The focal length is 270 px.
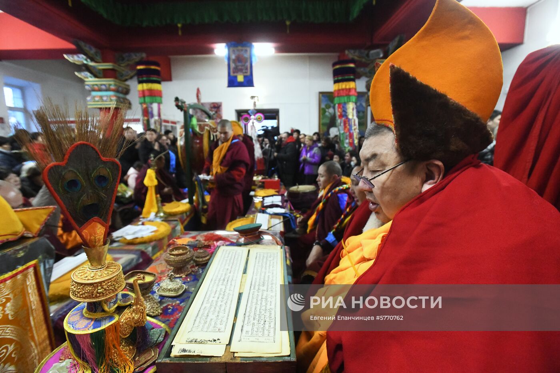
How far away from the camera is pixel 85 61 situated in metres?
5.45

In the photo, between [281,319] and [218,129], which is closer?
[281,319]

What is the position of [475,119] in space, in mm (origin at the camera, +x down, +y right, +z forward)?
(-179, 521, 712)

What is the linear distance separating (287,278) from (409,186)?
2.02 feet

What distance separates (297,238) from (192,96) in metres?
7.99

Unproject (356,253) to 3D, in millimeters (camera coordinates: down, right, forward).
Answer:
(274, 313, 1100)

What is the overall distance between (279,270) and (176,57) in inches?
383

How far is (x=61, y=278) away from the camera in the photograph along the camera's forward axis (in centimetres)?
140

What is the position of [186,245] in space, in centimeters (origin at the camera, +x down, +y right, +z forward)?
(35, -55, 158)

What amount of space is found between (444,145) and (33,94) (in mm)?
11498

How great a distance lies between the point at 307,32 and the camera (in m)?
5.45

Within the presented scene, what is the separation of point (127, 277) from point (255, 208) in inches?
86.0

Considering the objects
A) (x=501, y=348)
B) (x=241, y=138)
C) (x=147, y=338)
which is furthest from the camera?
(x=241, y=138)

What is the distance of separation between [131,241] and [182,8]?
473cm

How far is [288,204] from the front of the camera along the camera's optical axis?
349 centimetres

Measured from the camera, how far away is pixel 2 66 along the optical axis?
7062 millimetres

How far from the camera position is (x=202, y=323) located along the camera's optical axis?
2.74 ft

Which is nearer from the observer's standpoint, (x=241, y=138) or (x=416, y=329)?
(x=416, y=329)

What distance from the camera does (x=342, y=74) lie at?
6211mm

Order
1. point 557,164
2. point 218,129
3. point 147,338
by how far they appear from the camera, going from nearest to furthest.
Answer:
point 147,338
point 557,164
point 218,129

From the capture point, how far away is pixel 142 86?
21.0 ft

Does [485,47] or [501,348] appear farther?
[485,47]

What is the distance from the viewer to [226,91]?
358 inches
